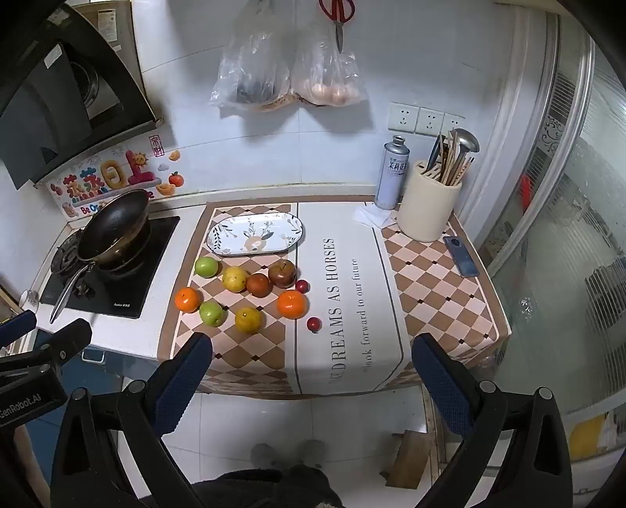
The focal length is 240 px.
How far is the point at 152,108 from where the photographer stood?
491 millimetres

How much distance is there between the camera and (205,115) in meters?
0.55

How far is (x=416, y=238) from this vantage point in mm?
660

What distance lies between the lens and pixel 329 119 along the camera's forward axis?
1.962 feet

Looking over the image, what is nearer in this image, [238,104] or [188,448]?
[238,104]

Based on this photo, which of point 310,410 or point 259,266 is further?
point 310,410

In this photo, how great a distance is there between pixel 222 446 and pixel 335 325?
0.99 m

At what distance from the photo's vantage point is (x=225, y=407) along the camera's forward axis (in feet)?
3.39

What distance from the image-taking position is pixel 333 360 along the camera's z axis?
0.46 metres

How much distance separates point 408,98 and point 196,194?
0.76 meters

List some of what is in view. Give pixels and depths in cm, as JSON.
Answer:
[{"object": "empty oval patterned plate", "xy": [219, 248], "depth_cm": 64.3}, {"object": "phone", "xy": [461, 256], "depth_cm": 61.8}, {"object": "dark red apple", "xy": [282, 272], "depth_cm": 54.3}, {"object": "spray can", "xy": [391, 172], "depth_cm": 64.6}, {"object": "utensil holder", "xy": [428, 206], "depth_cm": 57.5}]

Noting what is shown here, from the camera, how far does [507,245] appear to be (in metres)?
0.57

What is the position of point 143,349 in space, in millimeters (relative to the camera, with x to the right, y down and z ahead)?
(-409, 204, 460)

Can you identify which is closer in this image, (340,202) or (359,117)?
(359,117)

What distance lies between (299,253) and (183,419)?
1.12 meters

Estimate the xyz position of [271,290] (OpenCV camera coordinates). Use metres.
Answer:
(-0.095, 0.058, 0.571)

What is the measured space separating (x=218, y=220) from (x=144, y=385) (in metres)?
0.74

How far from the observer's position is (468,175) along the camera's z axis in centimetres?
65.0
